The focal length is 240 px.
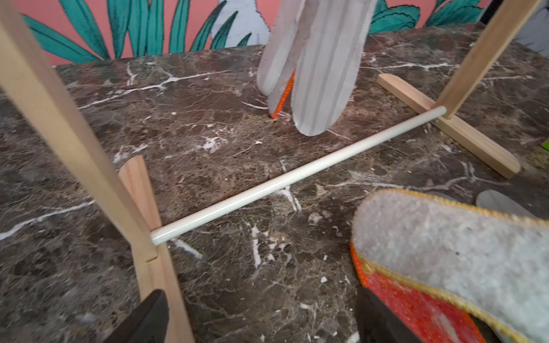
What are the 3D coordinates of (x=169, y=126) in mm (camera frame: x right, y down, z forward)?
(-150, -60, 334)

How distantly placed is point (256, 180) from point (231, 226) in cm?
6.2

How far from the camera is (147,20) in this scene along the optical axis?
427mm

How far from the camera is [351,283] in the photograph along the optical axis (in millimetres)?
233

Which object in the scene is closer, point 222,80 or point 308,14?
point 308,14

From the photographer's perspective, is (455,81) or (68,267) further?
(455,81)

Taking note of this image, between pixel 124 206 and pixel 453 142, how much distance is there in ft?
1.342

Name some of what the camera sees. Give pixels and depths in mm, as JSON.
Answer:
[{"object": "orange-edged insole", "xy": [284, 97], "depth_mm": 321}]

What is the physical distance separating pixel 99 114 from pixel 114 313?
26.4cm

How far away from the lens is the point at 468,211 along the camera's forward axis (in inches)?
5.17

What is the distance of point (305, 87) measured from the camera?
0.921 ft

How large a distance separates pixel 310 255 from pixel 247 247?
0.062m

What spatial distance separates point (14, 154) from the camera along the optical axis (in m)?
0.286

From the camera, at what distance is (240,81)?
0.412 m

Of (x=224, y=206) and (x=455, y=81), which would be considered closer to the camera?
(x=224, y=206)

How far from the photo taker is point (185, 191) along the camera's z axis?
276mm

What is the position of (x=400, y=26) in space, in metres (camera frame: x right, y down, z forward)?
(0.314, -0.341, 0.620)

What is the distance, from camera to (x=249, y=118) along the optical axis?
0.358m
